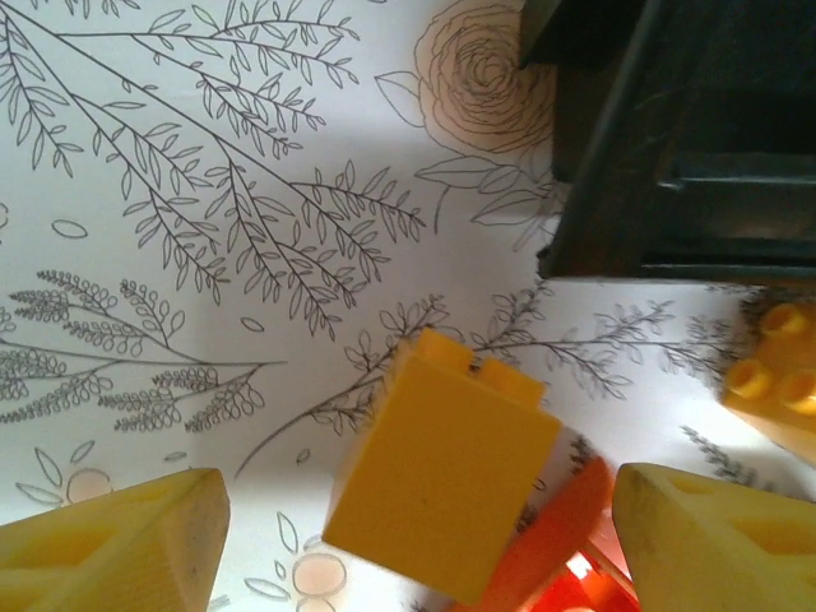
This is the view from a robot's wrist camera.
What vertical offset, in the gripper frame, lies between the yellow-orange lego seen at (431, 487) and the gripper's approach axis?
up: 3 millimeters

